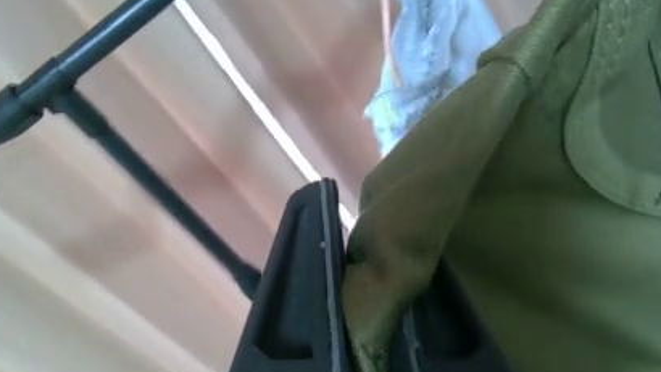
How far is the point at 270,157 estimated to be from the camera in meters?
0.747

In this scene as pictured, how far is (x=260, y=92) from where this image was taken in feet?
2.316

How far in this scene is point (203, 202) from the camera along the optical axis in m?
0.754

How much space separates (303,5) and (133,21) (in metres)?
0.298

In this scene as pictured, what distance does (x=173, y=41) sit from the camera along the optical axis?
63.0 cm

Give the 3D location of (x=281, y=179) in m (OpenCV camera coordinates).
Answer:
(-0.073, -0.009, 0.776)

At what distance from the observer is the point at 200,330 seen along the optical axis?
898 mm

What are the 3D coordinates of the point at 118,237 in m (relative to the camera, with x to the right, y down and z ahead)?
(-0.312, 0.076, 0.749)

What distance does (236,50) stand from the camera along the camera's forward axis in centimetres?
66.5

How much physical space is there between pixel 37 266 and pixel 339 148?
1.570ft

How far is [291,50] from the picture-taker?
68.4cm

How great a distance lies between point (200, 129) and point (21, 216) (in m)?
0.278

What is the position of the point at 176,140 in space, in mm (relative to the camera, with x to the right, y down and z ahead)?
(-207, -61, 695)

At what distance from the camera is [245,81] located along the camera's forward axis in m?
0.690

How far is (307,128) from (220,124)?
12.7 cm

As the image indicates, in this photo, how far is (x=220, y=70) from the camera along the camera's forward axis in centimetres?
66.5

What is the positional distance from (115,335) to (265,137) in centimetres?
43.4

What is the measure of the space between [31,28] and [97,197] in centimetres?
23.1
